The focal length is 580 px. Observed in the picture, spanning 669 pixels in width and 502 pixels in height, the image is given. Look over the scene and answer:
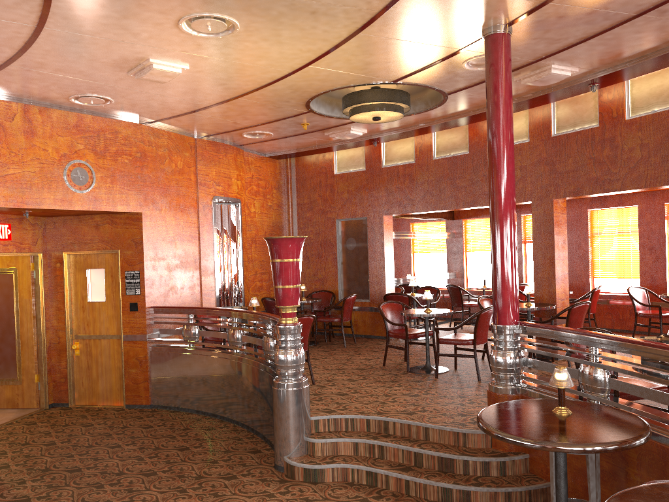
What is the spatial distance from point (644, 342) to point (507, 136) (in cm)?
189

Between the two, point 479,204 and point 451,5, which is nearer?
point 451,5

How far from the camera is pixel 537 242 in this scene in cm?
758

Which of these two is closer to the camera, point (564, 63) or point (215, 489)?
point (215, 489)

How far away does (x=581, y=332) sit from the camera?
3984mm

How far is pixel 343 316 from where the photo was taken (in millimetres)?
9010

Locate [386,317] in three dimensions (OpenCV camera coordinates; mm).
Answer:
(647, 733, 7211)

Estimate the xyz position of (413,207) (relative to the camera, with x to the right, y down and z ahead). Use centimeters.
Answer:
(126, -81, 917)

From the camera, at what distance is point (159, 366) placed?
720cm

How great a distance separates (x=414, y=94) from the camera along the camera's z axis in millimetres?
7252

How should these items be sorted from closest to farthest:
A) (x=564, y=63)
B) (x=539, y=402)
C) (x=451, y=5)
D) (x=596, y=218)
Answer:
(x=539, y=402) → (x=451, y=5) → (x=564, y=63) → (x=596, y=218)

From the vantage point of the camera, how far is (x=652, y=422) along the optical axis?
11.4ft

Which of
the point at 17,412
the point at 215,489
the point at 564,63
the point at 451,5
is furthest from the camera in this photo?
the point at 17,412

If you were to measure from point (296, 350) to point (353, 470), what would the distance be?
1.09 m

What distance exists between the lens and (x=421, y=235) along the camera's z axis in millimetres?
10747

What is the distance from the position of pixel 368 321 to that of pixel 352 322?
338 millimetres

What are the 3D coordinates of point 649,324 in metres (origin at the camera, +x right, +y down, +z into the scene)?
(4.70, 0.98, 8.63)

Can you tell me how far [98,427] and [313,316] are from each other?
2728mm

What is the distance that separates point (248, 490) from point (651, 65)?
17.5 ft

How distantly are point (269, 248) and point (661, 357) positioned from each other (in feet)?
10.0

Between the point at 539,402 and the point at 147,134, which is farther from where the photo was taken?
the point at 147,134

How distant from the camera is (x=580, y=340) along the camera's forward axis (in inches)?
157

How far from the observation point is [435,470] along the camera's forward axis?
456cm
